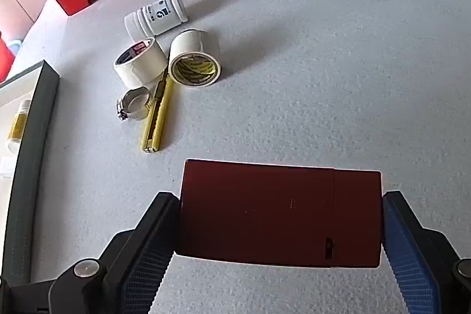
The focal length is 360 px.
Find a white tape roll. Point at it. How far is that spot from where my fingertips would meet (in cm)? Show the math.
Where the fingertips would meet: at (282, 203), depth ≈ 12.9 cm
White tape roll: at (193, 52), depth ≈ 30.0 cm
Ahead = object depth - fingertip depth = 30.0 - 12.9 = 17.1 cm
Right of the fingertips ≈ -7.5 cm
Down from the fingertips ≈ -8.2 cm
Straight-line distance = √(ahead² + right² + down²) = √(17.1² + (-7.5)² + (-8.2)²) = 20.4 cm
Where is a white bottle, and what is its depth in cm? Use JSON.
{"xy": [161, 15], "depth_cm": 37.7}
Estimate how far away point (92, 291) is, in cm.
6.4
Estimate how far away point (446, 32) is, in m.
0.307
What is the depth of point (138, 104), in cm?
33.1
